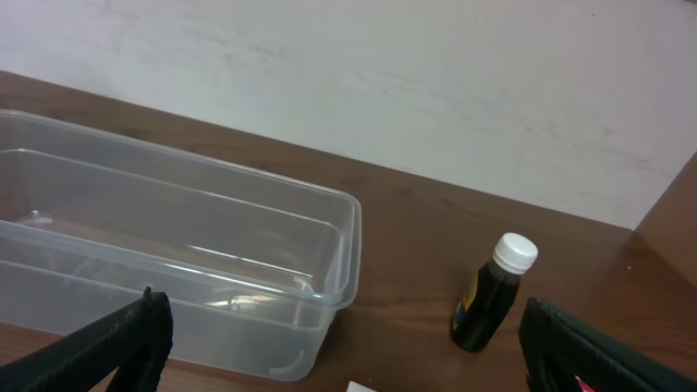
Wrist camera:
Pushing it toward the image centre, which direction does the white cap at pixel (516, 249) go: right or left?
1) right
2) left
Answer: 2
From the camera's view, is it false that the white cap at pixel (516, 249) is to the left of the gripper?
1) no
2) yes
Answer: 2
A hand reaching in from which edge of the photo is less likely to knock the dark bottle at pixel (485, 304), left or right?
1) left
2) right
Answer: 1
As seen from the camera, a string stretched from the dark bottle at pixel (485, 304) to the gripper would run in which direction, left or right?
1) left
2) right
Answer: 1
